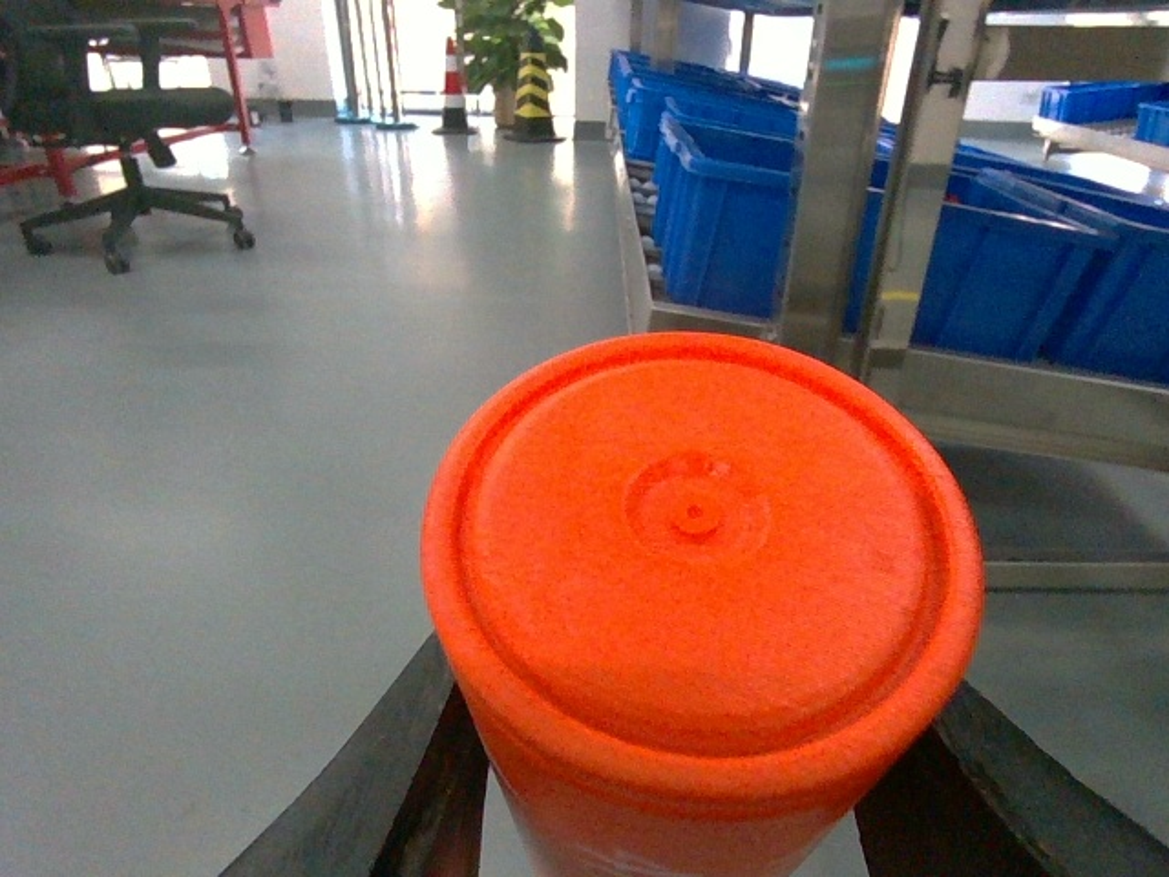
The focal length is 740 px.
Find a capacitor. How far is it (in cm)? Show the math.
Location: (704, 587)
Edge pixels: (428, 604), (981, 604)
Size in the image = 981 - 428 = 553 px
True size: about 4.7 cm
Depth = focal length * true size / size in the image = 740 * 4.7 / 553 = 6.3 cm
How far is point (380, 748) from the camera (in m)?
0.07
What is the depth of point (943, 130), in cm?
60.4
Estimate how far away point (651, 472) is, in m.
0.07
